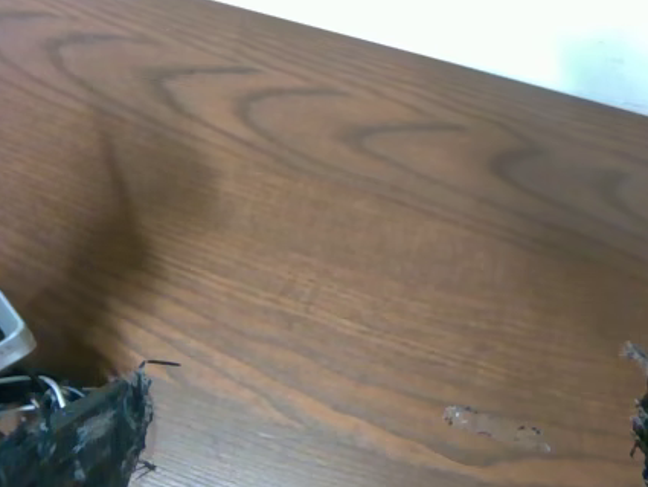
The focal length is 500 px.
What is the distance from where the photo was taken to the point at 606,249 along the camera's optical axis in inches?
15.33

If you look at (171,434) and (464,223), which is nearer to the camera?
(171,434)

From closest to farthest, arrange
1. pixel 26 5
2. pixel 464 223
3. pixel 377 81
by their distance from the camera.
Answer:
pixel 464 223
pixel 377 81
pixel 26 5

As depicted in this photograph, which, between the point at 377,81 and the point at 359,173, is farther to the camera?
the point at 377,81

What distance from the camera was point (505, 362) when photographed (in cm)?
37.1

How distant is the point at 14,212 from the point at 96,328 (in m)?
0.136

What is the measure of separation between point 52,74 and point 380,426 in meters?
0.450

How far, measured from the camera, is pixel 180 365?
40.2 cm

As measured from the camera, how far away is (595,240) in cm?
39.3

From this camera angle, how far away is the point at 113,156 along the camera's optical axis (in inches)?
18.57

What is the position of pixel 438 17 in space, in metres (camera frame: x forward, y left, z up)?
(0.426, -0.101, 0.198)

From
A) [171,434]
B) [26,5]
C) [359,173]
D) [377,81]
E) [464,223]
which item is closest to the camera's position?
[171,434]

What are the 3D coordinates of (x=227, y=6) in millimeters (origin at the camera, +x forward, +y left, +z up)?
(514, 95, 239)

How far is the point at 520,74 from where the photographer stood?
443 mm

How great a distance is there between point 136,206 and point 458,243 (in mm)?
280

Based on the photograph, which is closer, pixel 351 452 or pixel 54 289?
pixel 351 452

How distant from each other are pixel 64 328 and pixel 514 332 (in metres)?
0.362

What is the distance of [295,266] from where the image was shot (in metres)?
0.417

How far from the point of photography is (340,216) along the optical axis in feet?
1.402

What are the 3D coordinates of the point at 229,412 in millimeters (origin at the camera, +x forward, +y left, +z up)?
(385, 71, -129)

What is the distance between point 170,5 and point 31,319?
328 millimetres

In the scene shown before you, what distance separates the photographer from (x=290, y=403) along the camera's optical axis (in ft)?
1.253

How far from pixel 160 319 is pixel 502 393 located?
27.7cm
